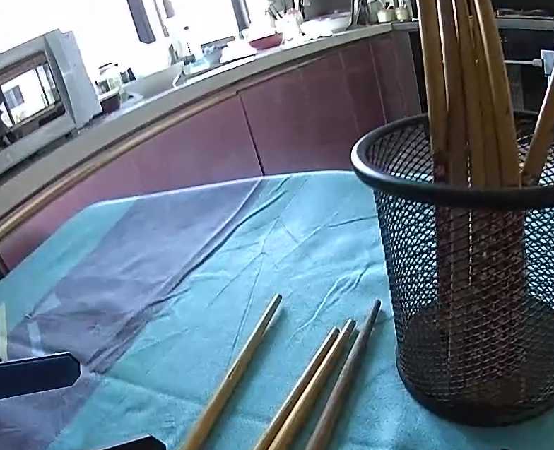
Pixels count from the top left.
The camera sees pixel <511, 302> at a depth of 4.6 in.
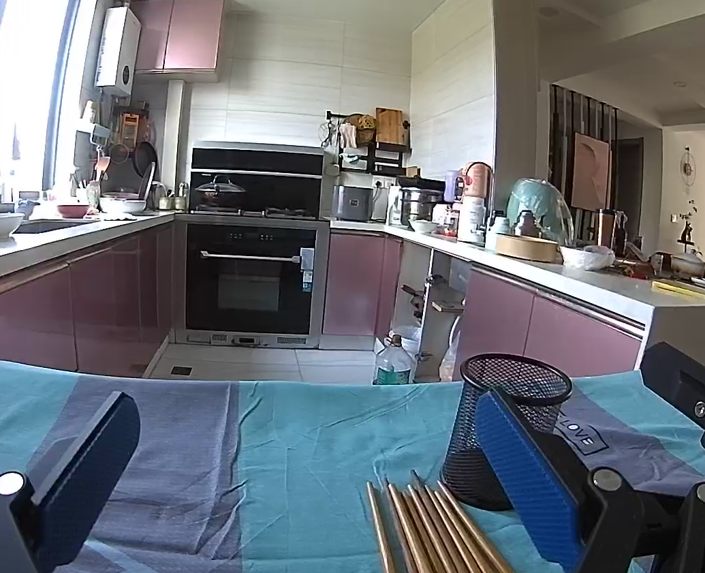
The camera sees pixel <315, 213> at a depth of 111.3 in.
